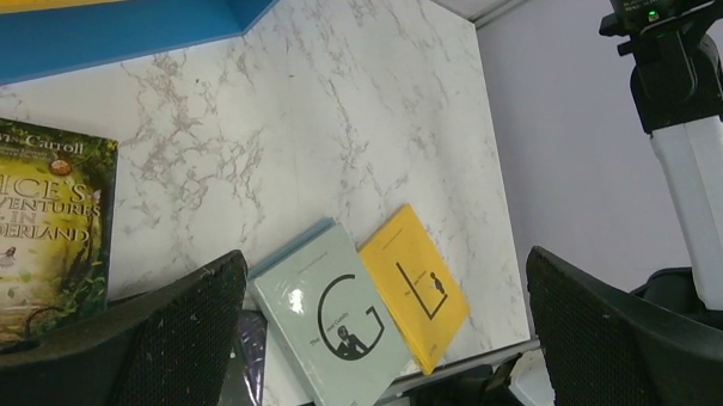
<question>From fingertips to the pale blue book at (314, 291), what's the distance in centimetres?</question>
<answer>43.4</answer>
